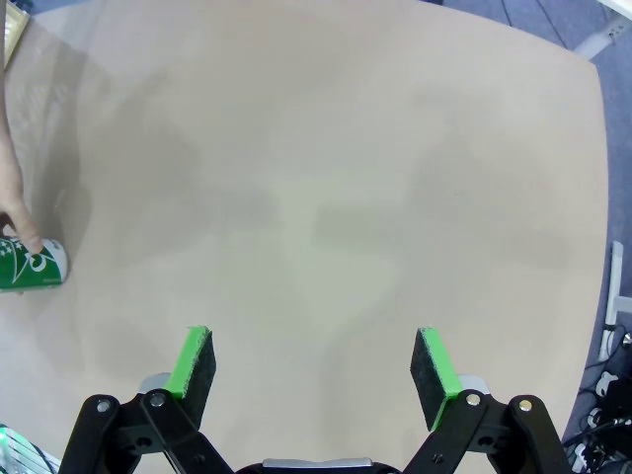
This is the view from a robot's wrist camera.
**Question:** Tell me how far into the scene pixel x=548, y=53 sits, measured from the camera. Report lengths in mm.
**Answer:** I'd estimate 301 mm.

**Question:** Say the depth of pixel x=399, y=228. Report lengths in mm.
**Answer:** About 301 mm.

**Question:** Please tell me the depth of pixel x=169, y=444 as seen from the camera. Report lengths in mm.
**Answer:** 71 mm from the camera.

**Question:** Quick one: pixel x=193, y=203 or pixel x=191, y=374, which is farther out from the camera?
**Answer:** Pixel x=193, y=203.

